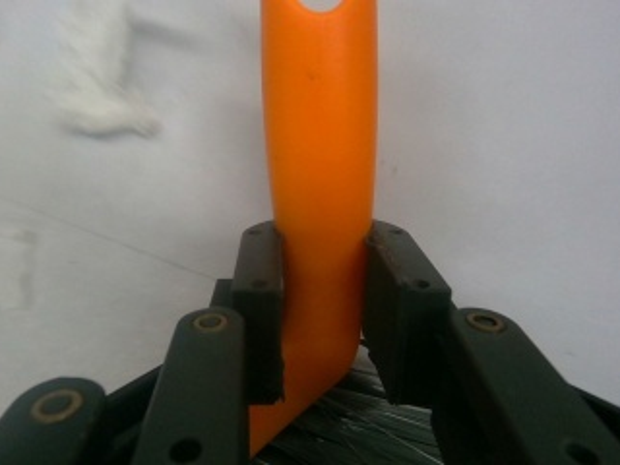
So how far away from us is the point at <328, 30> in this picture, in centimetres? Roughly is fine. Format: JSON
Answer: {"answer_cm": 8}
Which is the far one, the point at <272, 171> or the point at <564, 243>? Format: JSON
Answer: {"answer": "point at <564, 243>"}
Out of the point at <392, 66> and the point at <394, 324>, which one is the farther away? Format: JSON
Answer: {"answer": "point at <392, 66>"}
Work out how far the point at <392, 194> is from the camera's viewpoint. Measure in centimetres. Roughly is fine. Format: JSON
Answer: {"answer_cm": 14}
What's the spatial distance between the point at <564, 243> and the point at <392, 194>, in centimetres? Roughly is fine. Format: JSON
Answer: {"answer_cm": 6}
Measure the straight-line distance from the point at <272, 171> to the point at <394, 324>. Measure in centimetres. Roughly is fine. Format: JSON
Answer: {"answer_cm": 4}
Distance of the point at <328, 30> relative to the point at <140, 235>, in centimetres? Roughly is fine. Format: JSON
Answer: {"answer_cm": 10}
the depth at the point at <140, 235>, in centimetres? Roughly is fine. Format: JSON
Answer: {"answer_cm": 14}
